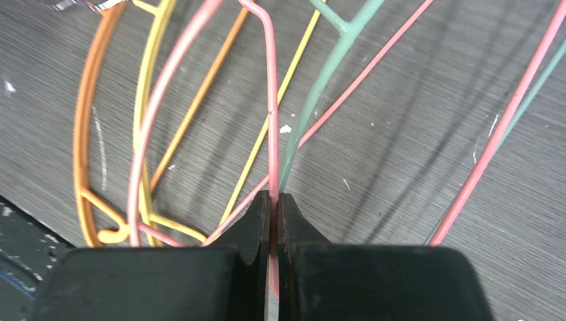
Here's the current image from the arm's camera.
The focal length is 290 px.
(1) I need the actual distance from pixel 369,231 to pixel 234,202, not the on-screen one. Report lengths in cm.
Solution: 11
(2) Tell me the distance from the viewpoint to pixel 369,231. Report lengths in cm.
Solution: 23
(3) Pixel 234,202 is how far from the camera, in cm?
Solution: 24
(4) How far from the camera would you say pixel 220,269 is, in cm?
Solution: 4
(5) Please compare pixel 120,283 and pixel 470,118 and say which is nearer to the camera.
Solution: pixel 120,283
(6) Tell me how far into the scene pixel 147,154 sits, measured from the camera. Report lengths in cm.
Solution: 26
